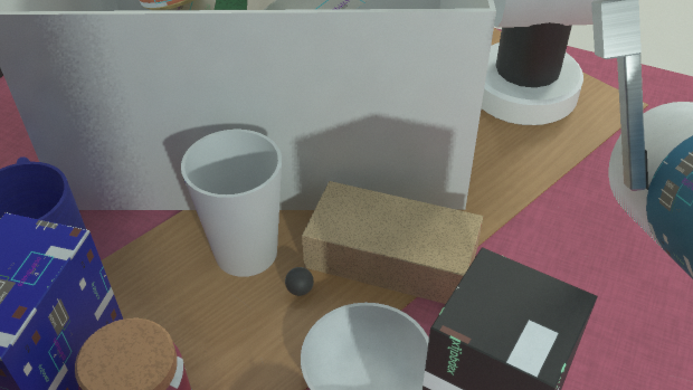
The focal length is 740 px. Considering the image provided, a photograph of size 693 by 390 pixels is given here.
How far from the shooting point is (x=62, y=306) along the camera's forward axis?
0.47 m

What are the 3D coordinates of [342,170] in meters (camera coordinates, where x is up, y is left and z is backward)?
(0.023, 0.004, -0.693)

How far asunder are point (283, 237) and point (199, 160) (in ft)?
0.39

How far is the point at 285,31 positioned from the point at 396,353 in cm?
27.4

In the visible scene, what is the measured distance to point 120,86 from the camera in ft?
2.05

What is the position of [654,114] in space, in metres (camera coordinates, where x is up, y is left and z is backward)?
(0.052, -0.199, -0.483)

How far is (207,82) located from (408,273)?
23.4cm

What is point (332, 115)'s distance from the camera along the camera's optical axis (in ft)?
2.12

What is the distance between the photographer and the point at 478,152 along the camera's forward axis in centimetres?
78.9

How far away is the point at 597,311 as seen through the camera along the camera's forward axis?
0.65 metres

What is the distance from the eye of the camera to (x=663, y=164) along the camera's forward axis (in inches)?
16.66

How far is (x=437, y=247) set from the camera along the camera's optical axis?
2.087 ft

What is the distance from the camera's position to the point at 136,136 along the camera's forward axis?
665 millimetres

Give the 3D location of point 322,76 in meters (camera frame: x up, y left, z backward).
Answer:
(0.098, 0.020, -0.618)

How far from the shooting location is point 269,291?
0.66m
